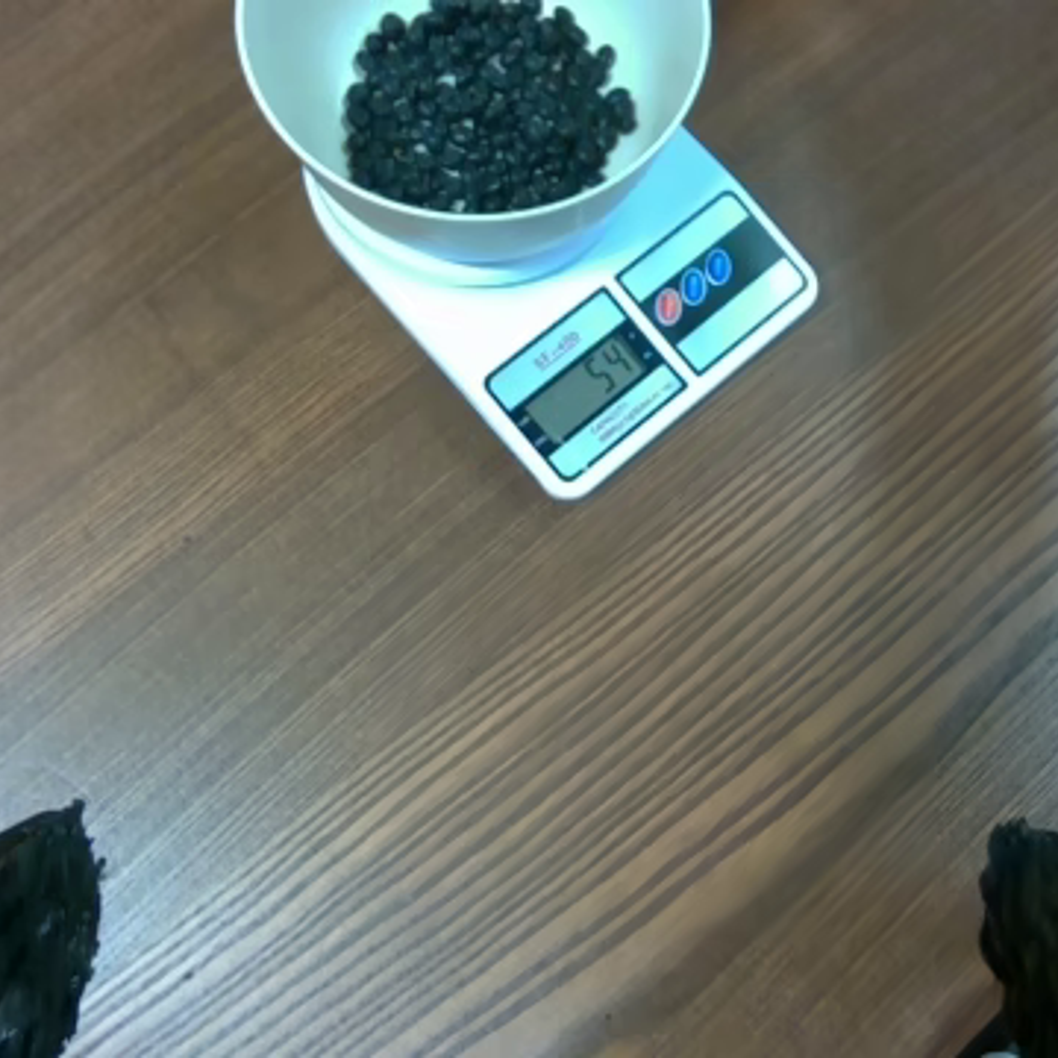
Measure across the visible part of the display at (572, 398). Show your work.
Physical size: about 5.2 cm
Edge pixels: (538, 427), (634, 349)
Apparent size = sqrt((634 - 538)^2 + (427 - 349)^2) = 124 px
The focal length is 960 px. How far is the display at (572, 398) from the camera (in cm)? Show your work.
Distance from the camera = focal length * physical size / apparent size = 960 * 5.2 / 124 = 40.3 cm
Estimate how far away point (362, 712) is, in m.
0.38
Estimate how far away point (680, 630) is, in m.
0.39
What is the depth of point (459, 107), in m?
0.38
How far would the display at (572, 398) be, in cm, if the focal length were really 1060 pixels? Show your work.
Distance from the camera = focal length * physical size / apparent size = 1060 * 5.2 / 124 = 44.5 cm
